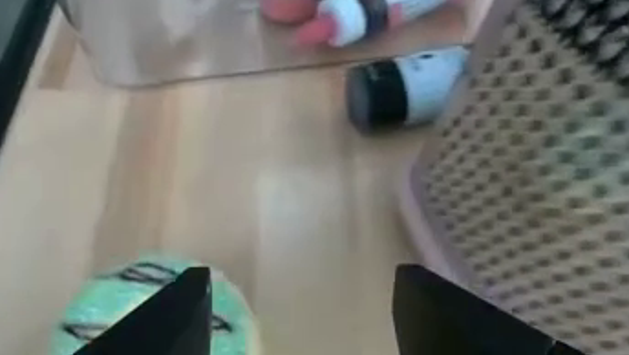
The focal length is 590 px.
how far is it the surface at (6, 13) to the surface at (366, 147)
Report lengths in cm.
169.3 centimetres.
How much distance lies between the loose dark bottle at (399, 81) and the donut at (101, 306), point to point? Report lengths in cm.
17.4 centimetres.
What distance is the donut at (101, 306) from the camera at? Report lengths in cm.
22.2 centimetres.
